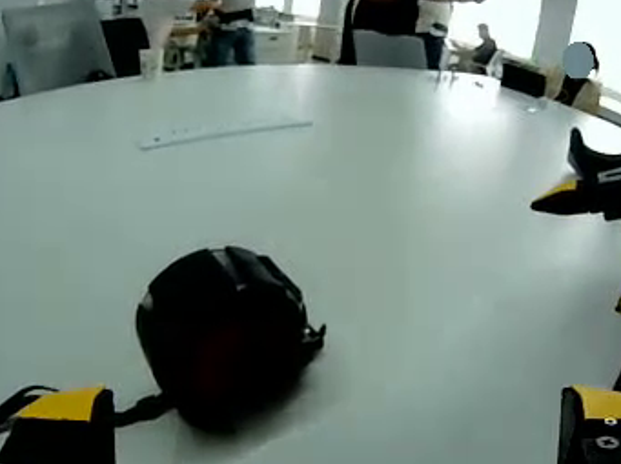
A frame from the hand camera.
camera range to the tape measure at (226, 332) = 16.5 centimeters
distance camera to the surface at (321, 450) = 18.5 centimeters
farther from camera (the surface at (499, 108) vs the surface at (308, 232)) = The surface at (499, 108)
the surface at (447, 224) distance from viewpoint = 40.2 centimeters
